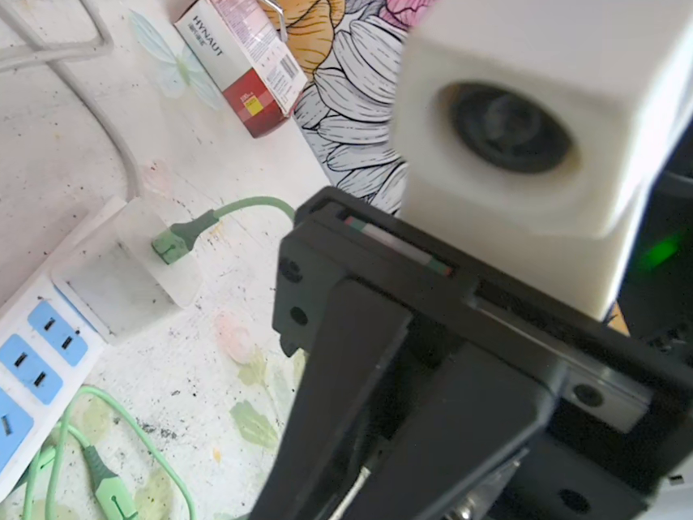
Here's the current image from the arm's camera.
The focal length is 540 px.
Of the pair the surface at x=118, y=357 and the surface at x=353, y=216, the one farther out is the surface at x=118, y=357.
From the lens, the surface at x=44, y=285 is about 26 centimeters away.
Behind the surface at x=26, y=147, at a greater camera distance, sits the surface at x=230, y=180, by 19 centimeters.
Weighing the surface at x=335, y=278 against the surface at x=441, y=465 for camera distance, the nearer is the surface at x=441, y=465.
